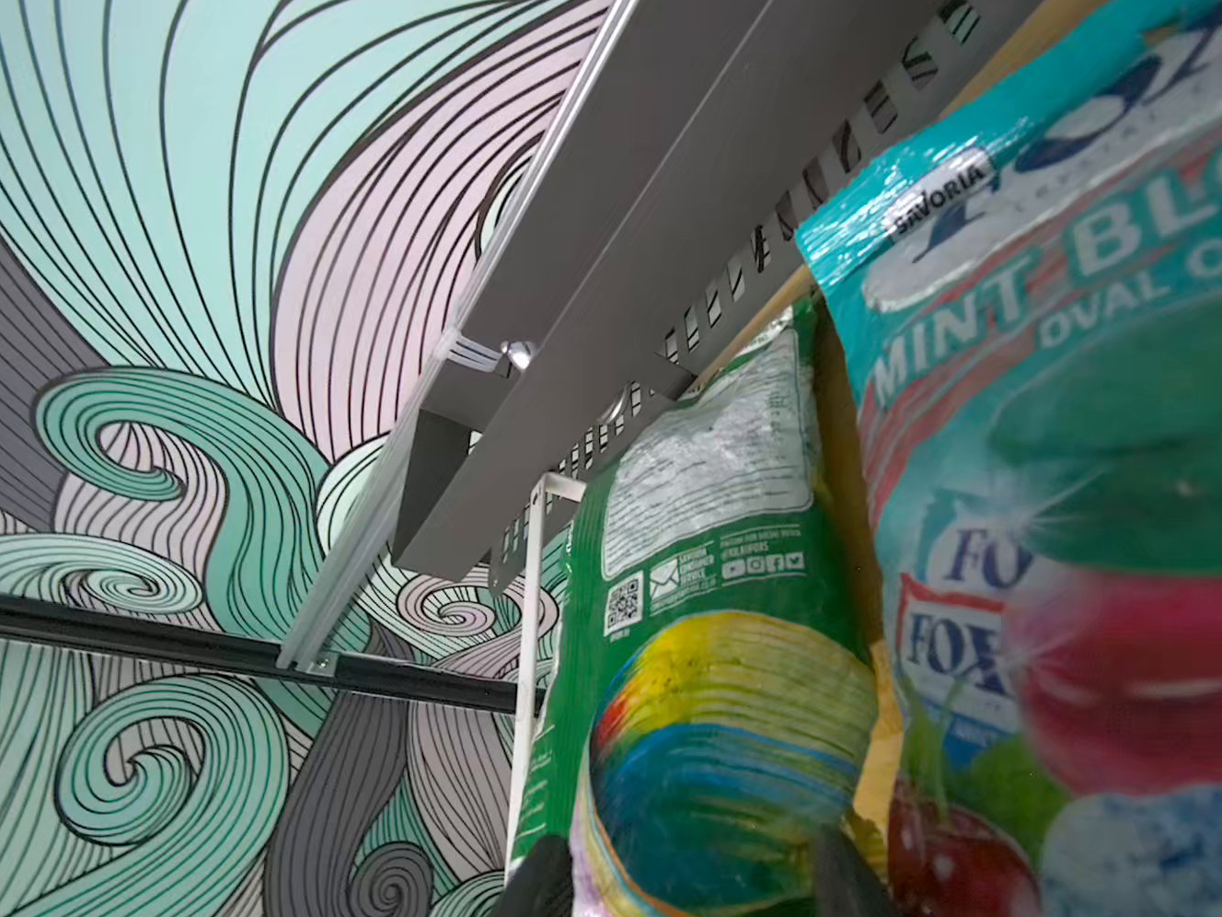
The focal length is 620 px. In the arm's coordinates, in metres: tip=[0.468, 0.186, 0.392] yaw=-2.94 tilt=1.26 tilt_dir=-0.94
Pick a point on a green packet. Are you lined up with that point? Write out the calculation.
Green packet: pixel (701, 744)
Where the gripper would land if it went straight down: (735, 870)
Offset right in the picture ≈ -0.003 m
Offset up in the picture ≈ 0.019 m
Picture right, in the arm's axes = (cos(yaw), sin(yaw)) = (cos(-2.94), sin(-2.94)) = (-0.980, -0.200)
Picture up, in the arm's axes = (-sin(yaw), cos(yaw)) = (0.200, -0.980)
Move = offset right · picture right + offset up · picture up = -0.003 · (-0.980, -0.200) + 0.019 · (0.200, -0.980) = (0.007, -0.018) m
Goal = tip + move = (0.468, 0.186) + (0.007, -0.018) = (0.475, 0.168) m
Distance to move = √(0.007² + (-0.018)²) = 0.019 m
Lined up (within 0.02 m)? 0.019 < 0.02, so yes
